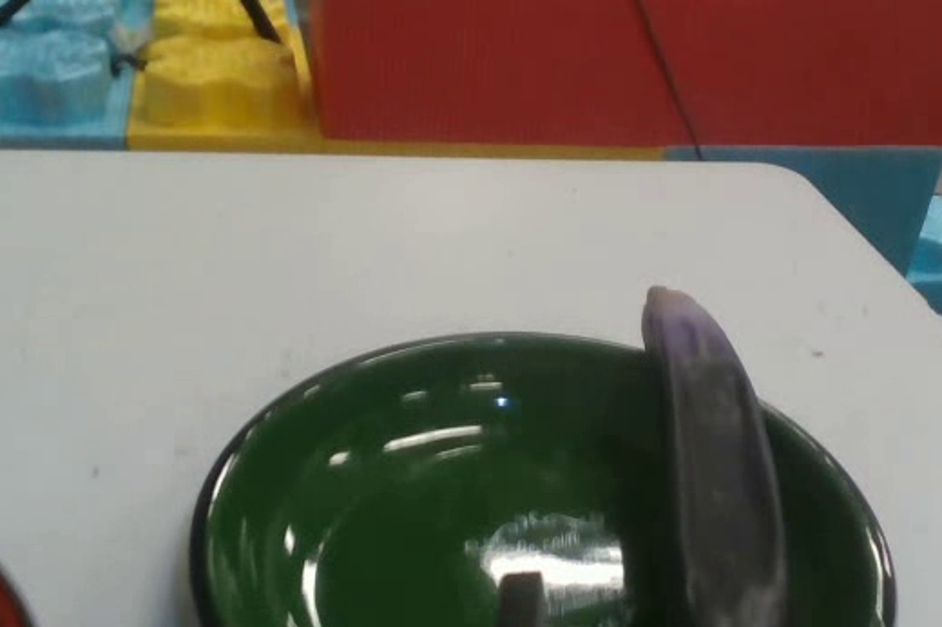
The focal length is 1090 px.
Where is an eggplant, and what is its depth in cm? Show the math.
Position in the image: (718, 499)
Edges: (674, 502), (778, 486)
Apparent size = sqrt((778 - 674)^2 + (502 - 486)^2) = 105 px
Physical size: about 3.6 cm
Distance = focal length * physical size / apparent size = 1090 * 3.6 / 105 = 37.4 cm
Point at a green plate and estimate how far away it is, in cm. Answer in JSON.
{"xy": [363, 531], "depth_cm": 37.7}
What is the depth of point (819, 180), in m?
1.047
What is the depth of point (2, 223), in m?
0.537
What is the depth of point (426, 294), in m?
0.532
